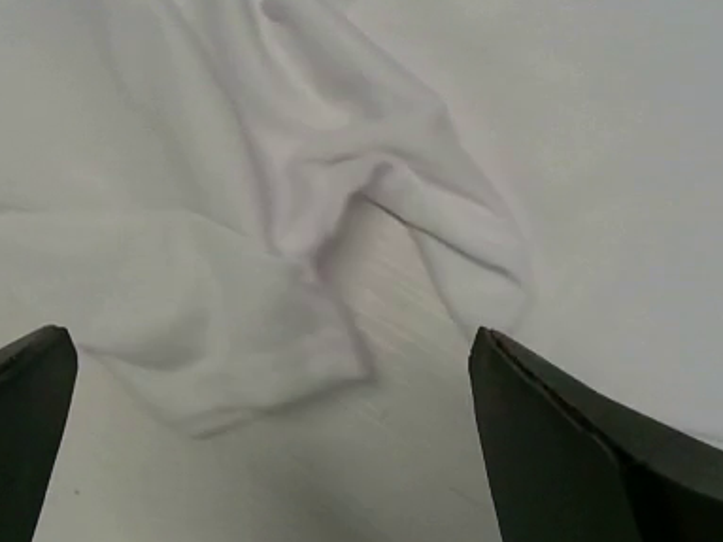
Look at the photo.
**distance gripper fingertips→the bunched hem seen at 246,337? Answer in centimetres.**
12.4

